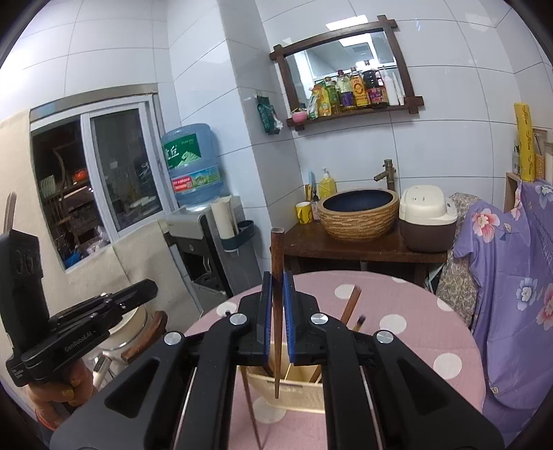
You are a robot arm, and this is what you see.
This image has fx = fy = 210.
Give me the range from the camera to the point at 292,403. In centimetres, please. 27.2 centimetres
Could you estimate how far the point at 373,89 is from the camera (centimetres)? 77.4 centimetres
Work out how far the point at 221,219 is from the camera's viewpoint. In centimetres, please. 89.4 centimetres
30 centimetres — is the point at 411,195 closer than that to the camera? no
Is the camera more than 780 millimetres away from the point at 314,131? yes
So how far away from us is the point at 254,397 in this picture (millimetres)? 329 millimetres
